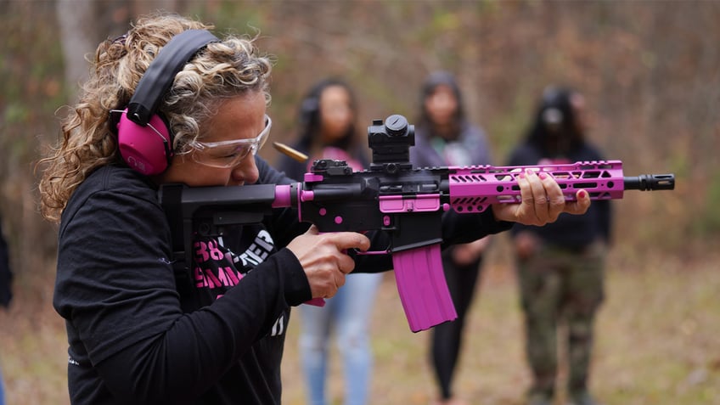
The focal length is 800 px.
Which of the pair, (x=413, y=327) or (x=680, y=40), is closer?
(x=413, y=327)

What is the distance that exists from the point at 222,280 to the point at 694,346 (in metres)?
6.51

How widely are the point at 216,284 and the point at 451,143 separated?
3905mm

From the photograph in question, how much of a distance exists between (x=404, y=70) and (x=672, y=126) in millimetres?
4670

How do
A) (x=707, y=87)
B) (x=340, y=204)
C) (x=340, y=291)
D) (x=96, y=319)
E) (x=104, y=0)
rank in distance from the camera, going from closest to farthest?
(x=96, y=319)
(x=340, y=204)
(x=340, y=291)
(x=104, y=0)
(x=707, y=87)

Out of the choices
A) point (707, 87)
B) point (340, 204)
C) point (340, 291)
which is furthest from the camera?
point (707, 87)

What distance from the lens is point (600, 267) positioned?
5.90 m

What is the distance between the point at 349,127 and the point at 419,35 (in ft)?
23.3

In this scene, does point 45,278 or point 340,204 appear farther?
point 45,278

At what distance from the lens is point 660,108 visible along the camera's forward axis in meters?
13.7

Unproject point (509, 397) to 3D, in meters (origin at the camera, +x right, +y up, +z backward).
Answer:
(1.21, -1.59, -6.47)

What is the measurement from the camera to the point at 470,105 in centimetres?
1273

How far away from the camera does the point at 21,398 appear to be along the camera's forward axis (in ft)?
19.1

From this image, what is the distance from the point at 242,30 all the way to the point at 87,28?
1.52m

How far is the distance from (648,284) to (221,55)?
9.50 metres

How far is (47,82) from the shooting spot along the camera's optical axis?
840cm

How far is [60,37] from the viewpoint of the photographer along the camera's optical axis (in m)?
8.66

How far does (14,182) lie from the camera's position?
8.41 metres

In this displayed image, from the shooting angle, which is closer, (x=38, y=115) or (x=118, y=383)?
(x=118, y=383)

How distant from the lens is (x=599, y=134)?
13539mm

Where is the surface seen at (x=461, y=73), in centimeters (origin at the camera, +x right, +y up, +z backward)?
(166, 211, -1298)

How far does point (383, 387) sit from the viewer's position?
692 centimetres

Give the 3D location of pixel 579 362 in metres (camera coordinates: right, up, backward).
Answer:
(1.64, -1.19, -5.93)
